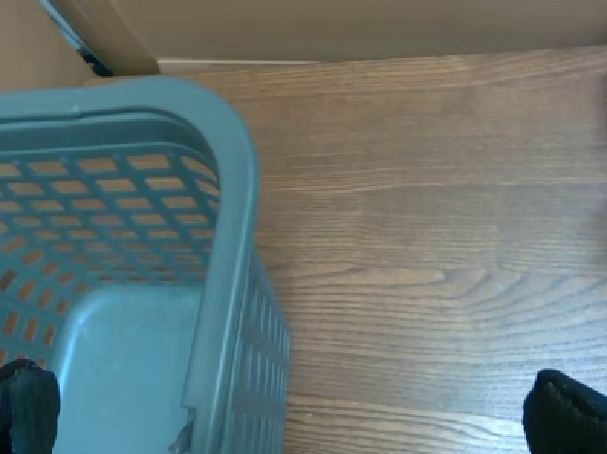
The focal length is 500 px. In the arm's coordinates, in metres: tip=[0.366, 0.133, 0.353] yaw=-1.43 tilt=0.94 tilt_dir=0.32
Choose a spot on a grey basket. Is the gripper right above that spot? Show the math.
Grey basket: pixel (14, 236)
Spot straight below the gripper: (381, 449)
Gap right in the picture ~ -0.274 m
Gap up in the picture ~ 0.150 m
Picture right, in the arm's axes = (cos(yaw), sin(yaw)) = (cos(-1.43), sin(-1.43)) = (0.140, -0.990)
Picture up, in the arm's axes = (-sin(yaw), cos(yaw)) = (0.990, 0.140)
Move = gap right * picture right + gap up * picture up = -0.274 * (0.140, -0.990) + 0.150 * (0.990, 0.140) = (0.110, 0.292) m
New position = tip + move = (0.366, 0.133) + (0.110, 0.292) = (0.476, 0.425) m
Distance to move = sqrt(0.110**2 + 0.292**2) = 0.312 m
Lined up (within 0.02 m)? 0.312 >= 0.02, so no
